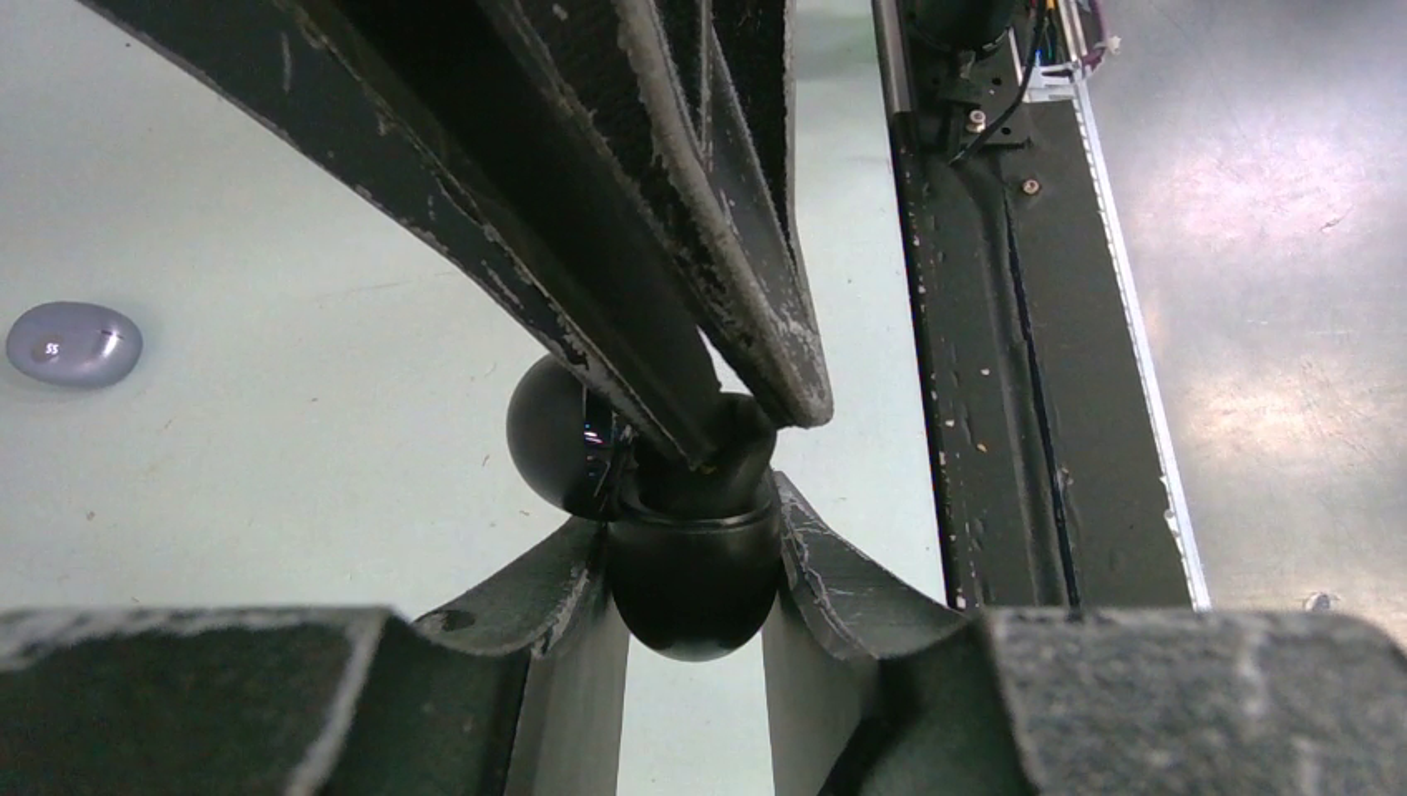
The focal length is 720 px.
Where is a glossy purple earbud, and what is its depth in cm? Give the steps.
Pixel: (75, 344)
Edges: (73, 302), (73, 388)
Size in the image = 388 - 302 = 86 px
True size ≈ 4.9 cm
Depth = focal length · true size / size in the image = 720 · 4.9 / 86 = 41.0 cm
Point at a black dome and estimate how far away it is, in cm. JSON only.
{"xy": [556, 435], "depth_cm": 9.7}
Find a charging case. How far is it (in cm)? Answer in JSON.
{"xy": [694, 582], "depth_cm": 9.2}
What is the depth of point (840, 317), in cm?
41.8
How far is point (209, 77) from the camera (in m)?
0.067
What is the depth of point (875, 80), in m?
0.479
